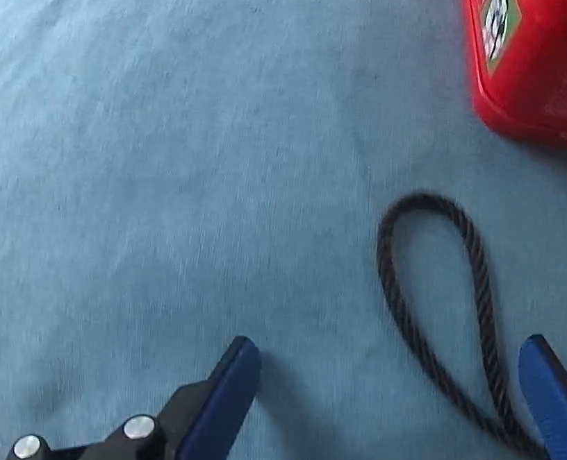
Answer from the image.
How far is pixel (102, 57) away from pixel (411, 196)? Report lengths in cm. ~14.8 centimetres
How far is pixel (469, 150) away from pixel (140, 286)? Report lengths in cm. ~12.1 centimetres
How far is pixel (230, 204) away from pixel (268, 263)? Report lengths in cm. ~2.4 centimetres
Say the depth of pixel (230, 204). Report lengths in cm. ~13.9 centimetres
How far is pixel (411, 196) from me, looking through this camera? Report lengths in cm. ~13.3 centimetres
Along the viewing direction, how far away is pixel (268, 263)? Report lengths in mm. ~131 millimetres
